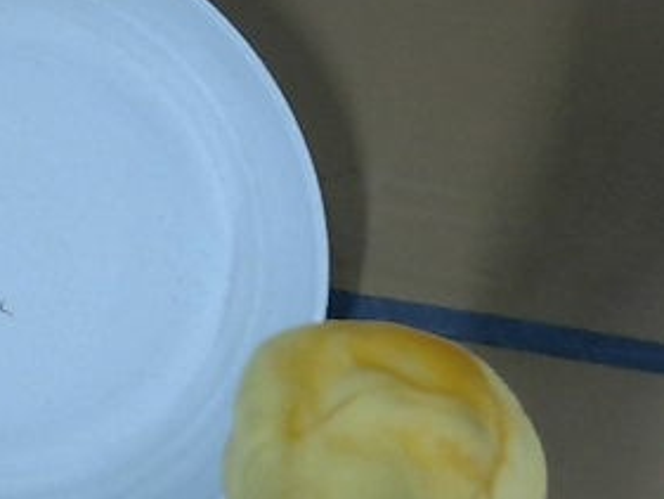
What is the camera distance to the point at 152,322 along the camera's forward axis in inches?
13.12

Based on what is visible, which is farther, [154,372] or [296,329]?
[154,372]

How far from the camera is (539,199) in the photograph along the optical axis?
340 mm

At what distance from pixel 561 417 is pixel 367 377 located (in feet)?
0.722

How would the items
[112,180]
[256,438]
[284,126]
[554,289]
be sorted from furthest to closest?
[554,289]
[112,180]
[284,126]
[256,438]

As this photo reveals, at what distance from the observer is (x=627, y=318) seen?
0.352 metres

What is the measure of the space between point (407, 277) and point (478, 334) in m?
0.030

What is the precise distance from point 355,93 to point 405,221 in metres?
0.043

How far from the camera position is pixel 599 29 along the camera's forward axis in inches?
12.98

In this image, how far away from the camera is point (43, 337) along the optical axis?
33.1 centimetres

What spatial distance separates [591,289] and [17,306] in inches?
7.01

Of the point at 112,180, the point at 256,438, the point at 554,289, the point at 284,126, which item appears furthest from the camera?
the point at 554,289

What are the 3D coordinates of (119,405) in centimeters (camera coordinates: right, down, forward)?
(-6.6, 4.8, 33.7)

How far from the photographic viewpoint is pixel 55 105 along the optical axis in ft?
1.033

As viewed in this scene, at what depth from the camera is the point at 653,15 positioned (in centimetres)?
33.0

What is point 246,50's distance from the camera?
11.62 inches

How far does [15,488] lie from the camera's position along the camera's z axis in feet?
1.112

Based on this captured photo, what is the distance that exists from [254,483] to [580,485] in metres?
0.237

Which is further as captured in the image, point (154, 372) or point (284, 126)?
point (154, 372)

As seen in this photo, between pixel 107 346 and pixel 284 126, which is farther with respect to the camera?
pixel 107 346

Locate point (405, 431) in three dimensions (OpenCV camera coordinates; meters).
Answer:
(0.010, 0.024, 0.147)

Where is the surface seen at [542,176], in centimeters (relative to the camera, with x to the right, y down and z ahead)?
(6.5, -2.3, 33.9)

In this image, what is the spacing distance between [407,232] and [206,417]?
0.083 metres
